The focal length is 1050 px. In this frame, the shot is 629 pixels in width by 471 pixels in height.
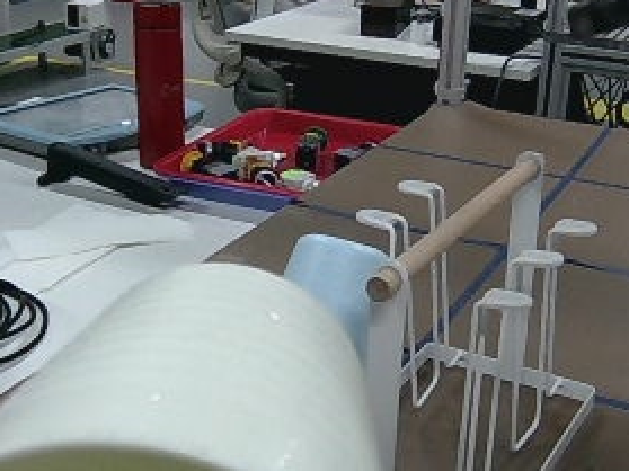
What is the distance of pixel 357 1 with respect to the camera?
2.54 metres

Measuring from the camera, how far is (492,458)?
2.241 ft

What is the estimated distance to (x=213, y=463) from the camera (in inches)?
5.16

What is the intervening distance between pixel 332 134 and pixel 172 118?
247 millimetres

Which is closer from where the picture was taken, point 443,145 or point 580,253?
point 580,253

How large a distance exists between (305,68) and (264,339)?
2.15 m

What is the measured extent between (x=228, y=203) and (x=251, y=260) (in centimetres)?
32.3

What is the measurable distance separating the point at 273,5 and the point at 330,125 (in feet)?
4.63

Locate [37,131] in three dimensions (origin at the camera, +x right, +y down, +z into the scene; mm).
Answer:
(-382, -143, 1445)

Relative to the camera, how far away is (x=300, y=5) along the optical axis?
9.038 feet

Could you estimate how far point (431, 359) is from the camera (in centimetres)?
80.1

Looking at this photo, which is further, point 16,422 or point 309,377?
point 309,377

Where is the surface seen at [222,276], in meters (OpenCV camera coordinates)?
(-0.017, 0.008, 0.197)

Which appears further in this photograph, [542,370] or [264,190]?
[264,190]

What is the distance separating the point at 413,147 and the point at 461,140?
73 millimetres

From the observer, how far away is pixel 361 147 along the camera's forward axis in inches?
55.65

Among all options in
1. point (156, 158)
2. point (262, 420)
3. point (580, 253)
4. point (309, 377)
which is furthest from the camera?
point (156, 158)

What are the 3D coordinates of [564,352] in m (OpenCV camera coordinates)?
(0.198, 0.093, 0.823)

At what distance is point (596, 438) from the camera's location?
711 millimetres

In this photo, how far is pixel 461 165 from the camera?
4.041 ft

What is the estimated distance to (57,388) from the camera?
154 millimetres

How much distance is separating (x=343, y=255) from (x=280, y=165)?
772mm

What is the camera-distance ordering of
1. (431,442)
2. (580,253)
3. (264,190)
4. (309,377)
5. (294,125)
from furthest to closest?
(294,125) → (264,190) → (580,253) → (431,442) → (309,377)
